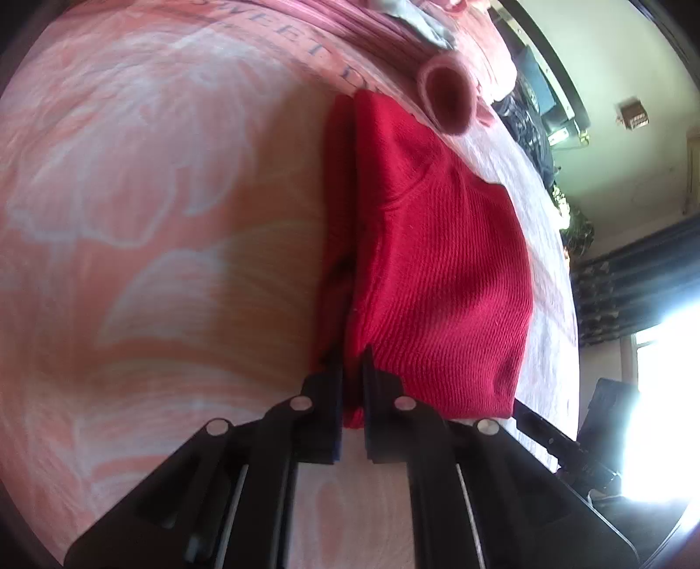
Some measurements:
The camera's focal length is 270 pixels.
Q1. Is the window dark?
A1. No, it's very bright.

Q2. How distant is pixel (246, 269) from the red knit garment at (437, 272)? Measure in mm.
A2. 110

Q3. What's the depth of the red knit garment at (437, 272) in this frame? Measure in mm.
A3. 159

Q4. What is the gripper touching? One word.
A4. Garment

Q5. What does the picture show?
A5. A black gripper is at a folded red knit garment on a bed with pink floral bedding, with more pink fabric items and a bright window in the background.

